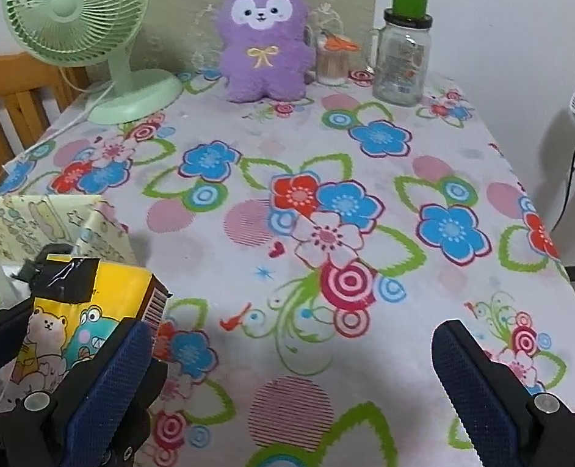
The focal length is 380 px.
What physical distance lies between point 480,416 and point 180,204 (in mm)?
360

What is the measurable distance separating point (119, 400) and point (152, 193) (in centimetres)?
34.4

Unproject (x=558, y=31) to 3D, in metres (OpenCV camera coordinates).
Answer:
(0.536, -0.394, 0.518)

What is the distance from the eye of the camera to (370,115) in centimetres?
50.9

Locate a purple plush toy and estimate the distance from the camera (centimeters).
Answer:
(263, 41), 49.1 centimeters

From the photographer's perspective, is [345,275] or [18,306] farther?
[345,275]

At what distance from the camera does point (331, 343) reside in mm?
278

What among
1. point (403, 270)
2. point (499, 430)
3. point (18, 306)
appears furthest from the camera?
point (403, 270)

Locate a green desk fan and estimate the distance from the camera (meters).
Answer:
(80,4), 0.346 meters

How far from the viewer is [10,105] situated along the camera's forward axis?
642 mm

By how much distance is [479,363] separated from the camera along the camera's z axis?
84mm

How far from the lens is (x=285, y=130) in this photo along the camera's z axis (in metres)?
0.48

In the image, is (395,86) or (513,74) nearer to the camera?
(395,86)

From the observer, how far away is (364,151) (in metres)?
0.45

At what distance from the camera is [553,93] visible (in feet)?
2.03

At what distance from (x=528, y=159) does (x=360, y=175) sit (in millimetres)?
604

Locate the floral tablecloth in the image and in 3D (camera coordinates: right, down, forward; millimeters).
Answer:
(416,267), at (116, 31, 326)

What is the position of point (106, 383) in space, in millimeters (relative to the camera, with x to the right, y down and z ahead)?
(-45, 38, 81)

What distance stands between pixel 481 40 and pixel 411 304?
1.841ft

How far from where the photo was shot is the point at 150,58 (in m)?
0.63
